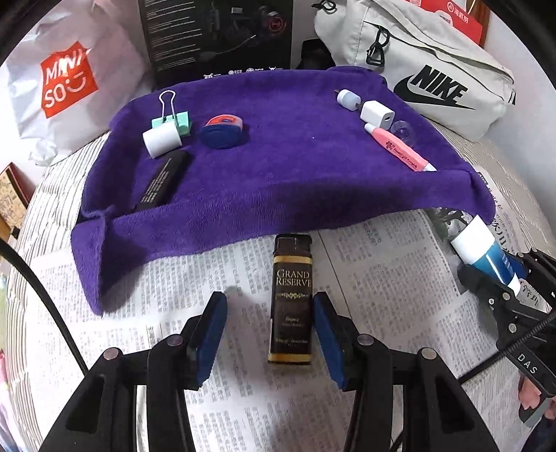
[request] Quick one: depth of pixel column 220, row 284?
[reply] Roughly 12.7 cm.
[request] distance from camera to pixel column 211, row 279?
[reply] Roughly 12.8 cm.
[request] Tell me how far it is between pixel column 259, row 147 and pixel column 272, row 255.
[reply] Roughly 10.2 cm.
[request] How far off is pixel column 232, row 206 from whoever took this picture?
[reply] Roughly 11.6 cm.
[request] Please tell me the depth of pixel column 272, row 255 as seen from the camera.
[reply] Roughly 13.9 cm.
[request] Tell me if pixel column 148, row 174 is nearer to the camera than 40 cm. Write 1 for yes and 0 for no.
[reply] 1
